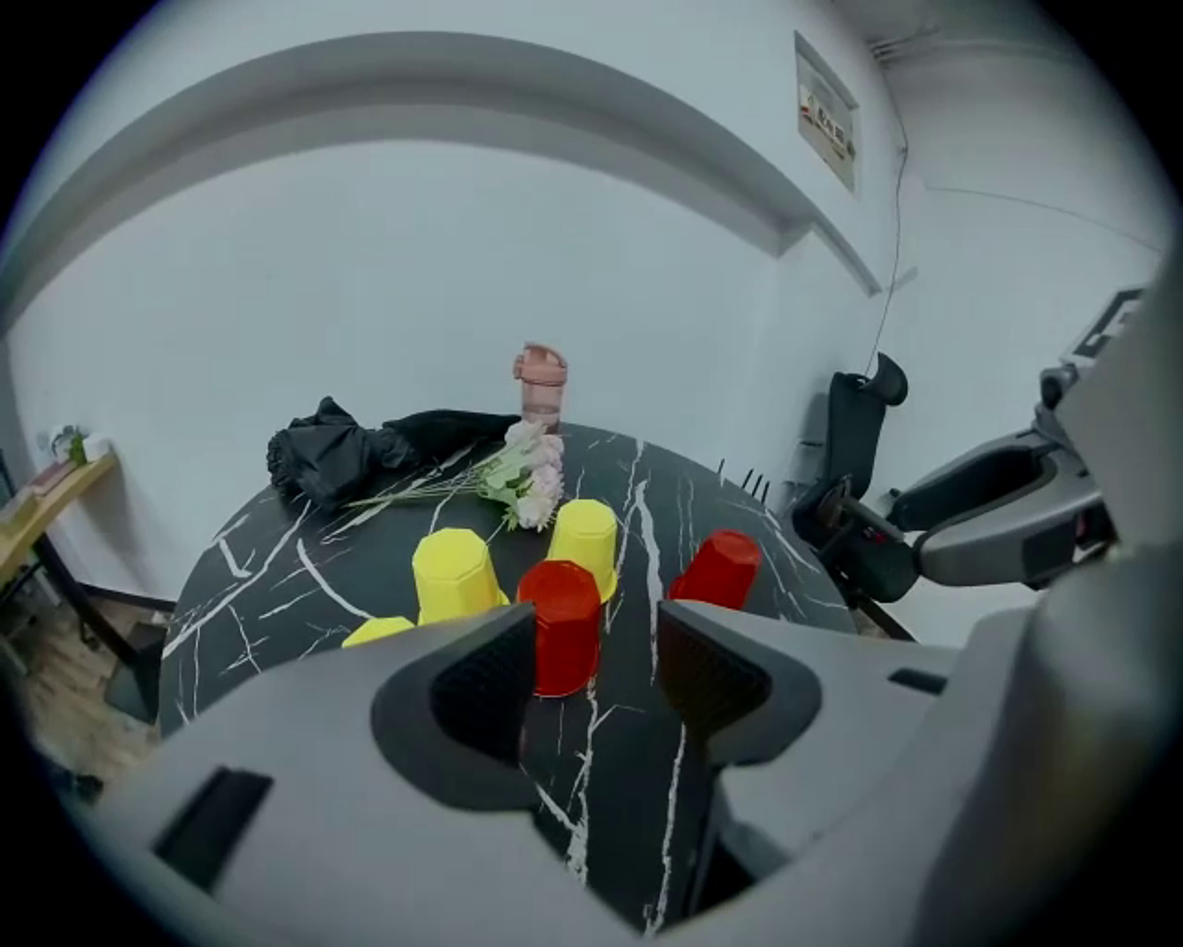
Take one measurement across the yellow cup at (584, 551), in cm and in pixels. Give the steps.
Real span ≈ 5.3 cm
Opposite edges: (549, 551), (614, 551)
Apparent span = 614 - 549 = 65 px
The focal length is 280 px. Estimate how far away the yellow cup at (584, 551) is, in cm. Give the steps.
Distance = focal length * real span / apparent span = 280 * 5.3 / 65 = 22.8 cm
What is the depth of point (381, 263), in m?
0.387
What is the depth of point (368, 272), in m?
0.384
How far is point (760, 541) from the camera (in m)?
0.351
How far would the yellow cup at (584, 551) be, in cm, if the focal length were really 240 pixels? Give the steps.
Distance = focal length * real span / apparent span = 240 * 5.3 / 65 = 19.6 cm
